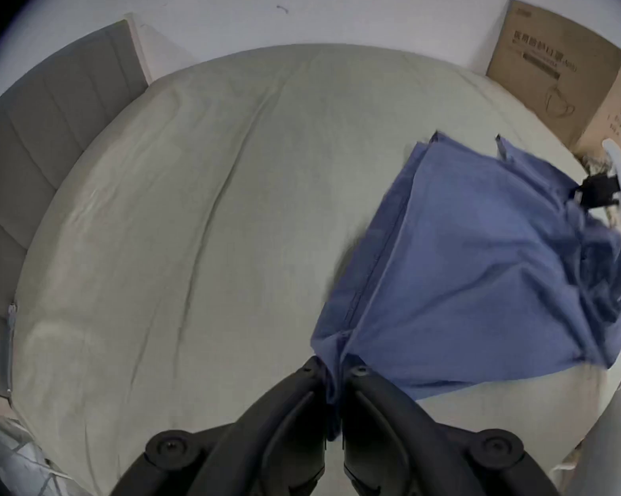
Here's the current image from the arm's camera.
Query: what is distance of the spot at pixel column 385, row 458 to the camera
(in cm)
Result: ~4.8 cm
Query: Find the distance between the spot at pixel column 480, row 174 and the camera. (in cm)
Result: ~21.8 cm
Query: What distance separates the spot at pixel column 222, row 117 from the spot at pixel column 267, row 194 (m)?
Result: ~0.206 m
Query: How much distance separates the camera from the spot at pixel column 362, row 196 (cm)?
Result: ~20.0 cm
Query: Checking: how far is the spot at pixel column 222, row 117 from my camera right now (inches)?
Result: ~11.8 in
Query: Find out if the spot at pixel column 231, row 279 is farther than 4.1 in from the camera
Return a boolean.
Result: True
